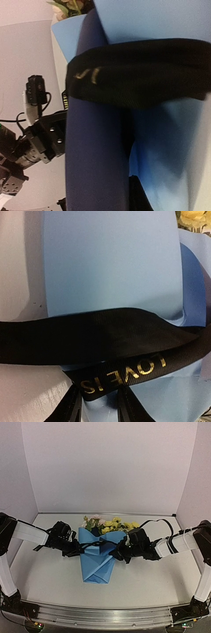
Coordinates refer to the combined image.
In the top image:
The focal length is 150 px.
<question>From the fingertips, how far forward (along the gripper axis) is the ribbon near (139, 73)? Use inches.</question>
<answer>1.1 in</answer>
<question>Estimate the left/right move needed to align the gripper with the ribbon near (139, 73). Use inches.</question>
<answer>Right: 0.2 in</answer>
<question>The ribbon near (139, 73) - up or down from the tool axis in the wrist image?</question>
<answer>Up</answer>
